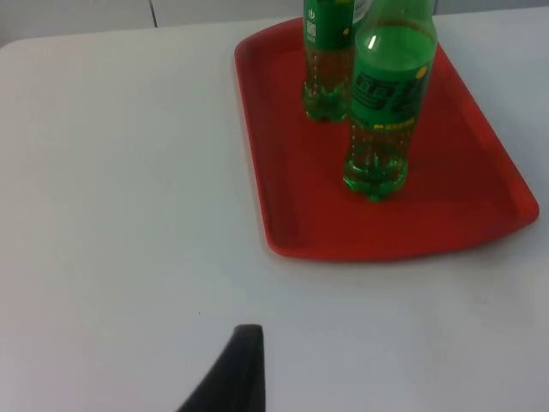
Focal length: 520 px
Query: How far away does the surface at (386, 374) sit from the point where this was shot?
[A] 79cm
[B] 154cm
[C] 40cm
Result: [C] 40cm
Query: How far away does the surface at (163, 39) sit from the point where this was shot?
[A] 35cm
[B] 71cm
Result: [B] 71cm
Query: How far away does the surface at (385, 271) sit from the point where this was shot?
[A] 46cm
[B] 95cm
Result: [A] 46cm
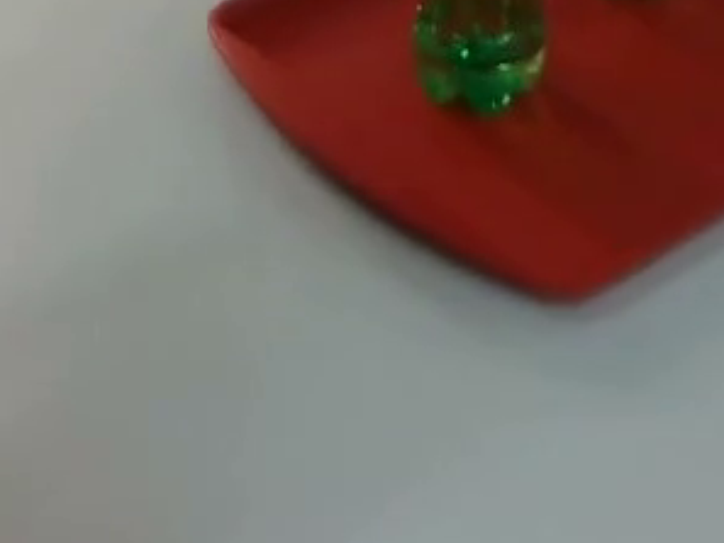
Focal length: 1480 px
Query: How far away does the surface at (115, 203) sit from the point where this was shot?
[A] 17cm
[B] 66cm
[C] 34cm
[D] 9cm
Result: [B] 66cm
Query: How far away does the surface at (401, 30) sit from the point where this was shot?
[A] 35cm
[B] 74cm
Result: [B] 74cm
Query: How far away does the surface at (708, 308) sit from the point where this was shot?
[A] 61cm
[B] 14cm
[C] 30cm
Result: [A] 61cm
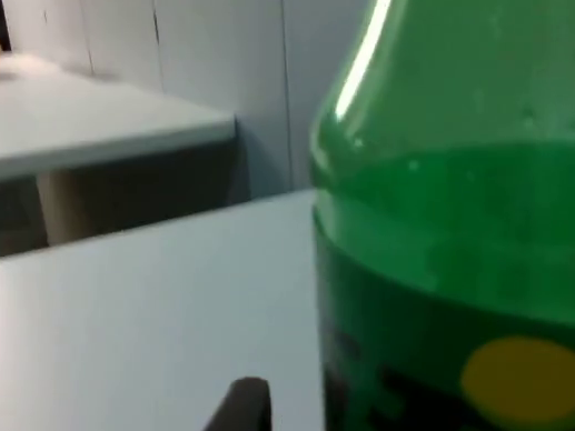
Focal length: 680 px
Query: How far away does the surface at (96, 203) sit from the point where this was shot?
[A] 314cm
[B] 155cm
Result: [B] 155cm
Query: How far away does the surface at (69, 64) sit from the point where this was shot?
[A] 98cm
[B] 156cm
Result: [B] 156cm
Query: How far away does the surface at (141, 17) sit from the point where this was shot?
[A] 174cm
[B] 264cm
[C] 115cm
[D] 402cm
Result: [C] 115cm
